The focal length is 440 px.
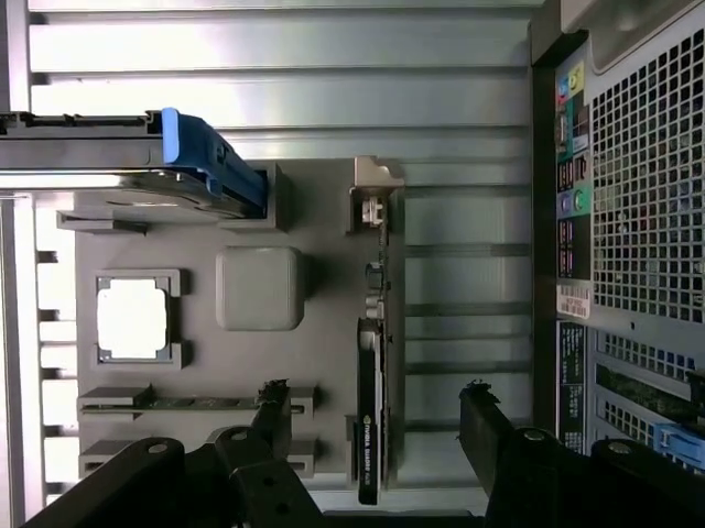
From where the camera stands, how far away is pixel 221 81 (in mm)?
289

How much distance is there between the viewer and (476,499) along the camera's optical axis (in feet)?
0.97

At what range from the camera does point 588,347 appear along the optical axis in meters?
0.28

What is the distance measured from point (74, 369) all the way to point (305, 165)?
0.21 m

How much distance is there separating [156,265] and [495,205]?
228mm

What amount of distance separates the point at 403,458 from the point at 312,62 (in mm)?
274

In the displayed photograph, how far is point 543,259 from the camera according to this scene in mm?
274

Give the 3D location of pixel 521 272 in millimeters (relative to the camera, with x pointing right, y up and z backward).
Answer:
(114, -2, -290)

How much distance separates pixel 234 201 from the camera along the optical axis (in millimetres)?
205

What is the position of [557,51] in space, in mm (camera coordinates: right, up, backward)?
(121, 128, -251)

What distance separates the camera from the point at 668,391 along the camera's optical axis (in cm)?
20.0

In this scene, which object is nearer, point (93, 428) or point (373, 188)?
point (373, 188)

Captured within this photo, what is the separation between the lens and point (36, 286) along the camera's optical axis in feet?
0.96

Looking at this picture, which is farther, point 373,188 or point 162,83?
point 162,83

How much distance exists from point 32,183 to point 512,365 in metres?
0.28

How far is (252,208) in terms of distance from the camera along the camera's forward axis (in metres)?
0.24

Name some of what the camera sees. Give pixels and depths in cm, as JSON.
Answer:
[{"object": "holder", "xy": [331, 252], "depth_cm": 28.7}, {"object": "gpu", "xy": [369, 407], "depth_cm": 21.3}]

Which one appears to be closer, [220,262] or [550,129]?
[220,262]
